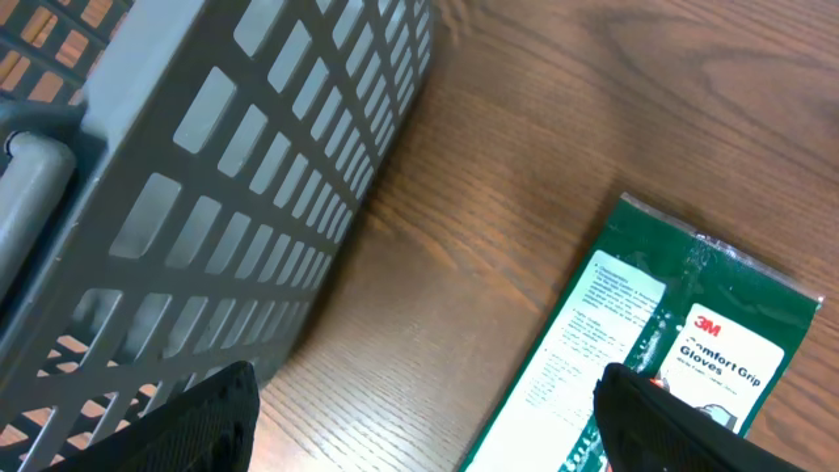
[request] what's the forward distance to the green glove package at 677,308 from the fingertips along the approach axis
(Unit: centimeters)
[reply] About 16.1 centimeters
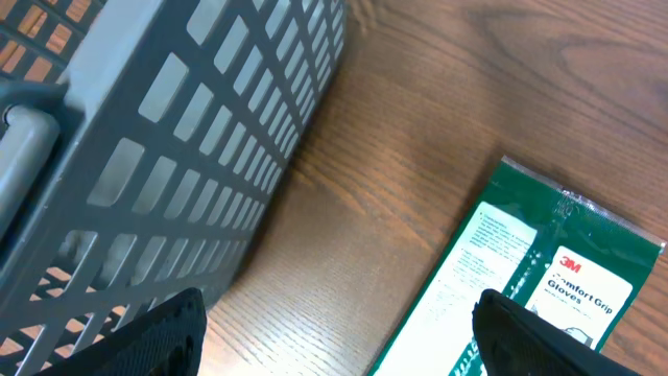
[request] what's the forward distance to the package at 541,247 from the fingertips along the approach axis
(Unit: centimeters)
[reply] About 15.9 centimeters
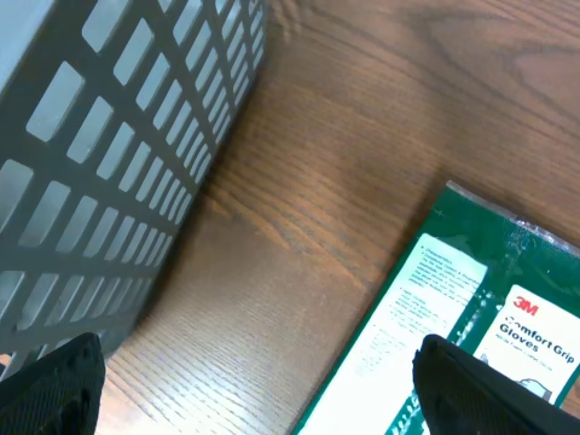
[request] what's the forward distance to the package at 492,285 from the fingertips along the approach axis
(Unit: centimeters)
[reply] About 15.9 centimeters
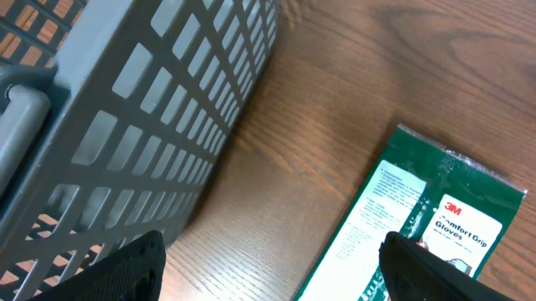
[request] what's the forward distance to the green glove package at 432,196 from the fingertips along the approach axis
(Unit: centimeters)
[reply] About 16.0 centimeters
